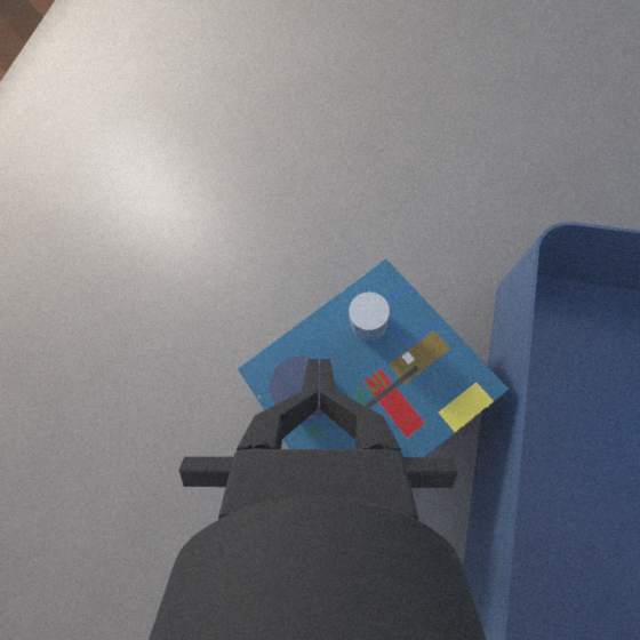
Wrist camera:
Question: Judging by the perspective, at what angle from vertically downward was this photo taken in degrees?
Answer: around 19°

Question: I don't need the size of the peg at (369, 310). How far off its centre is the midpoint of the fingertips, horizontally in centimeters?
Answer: around 4.2 cm

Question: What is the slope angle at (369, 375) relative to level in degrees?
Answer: around 0°

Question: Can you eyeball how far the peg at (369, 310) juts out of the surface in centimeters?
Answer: around 2.4 cm

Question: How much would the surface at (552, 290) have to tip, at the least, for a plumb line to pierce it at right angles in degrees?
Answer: around 0°

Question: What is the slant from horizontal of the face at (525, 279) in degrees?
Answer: around 90°

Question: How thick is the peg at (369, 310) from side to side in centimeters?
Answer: around 2.2 cm

